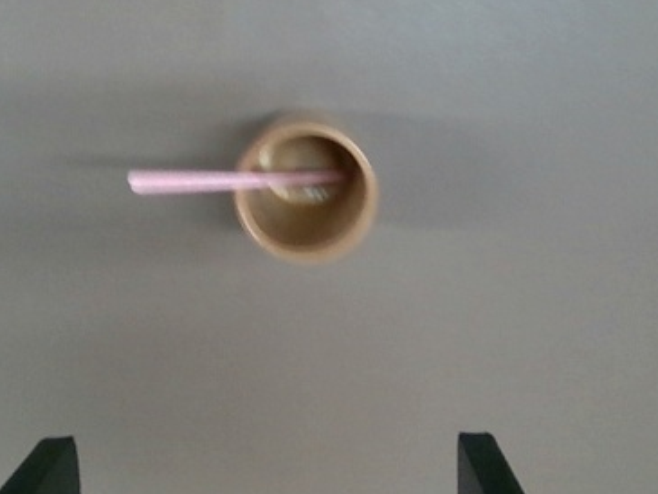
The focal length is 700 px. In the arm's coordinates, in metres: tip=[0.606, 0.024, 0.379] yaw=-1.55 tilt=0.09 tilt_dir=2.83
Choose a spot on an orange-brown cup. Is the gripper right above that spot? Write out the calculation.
Orange-brown cup: at (303, 222)
Spot straight below the gripper: (307, 188)
Error right in the image: about -0.002 m
Error up in the image: about -0.020 m
Image right, in the arm's axes = (cos(yaw), sin(yaw)) = (cos(-1.55), sin(-1.55)) = (0.021, -1.000)
Image up, in the arm's axes = (-sin(yaw), cos(yaw)) = (1.000, 0.021)
Move = error right * image right + error up * image up = -0.002 * (0.021, -1.000) + (-0.020) * (1.000, 0.021) = (-0.020, 0.002) m
New position = tip + move = (0.606, 0.024) + (-0.020, 0.002) = (0.586, 0.026) m
Length of the move = sqrt((-0.020)^2 + 0.002^2) = 0.02010 m
Lined up (within 0.02 m)? 0.02010 >= 0.02, so no
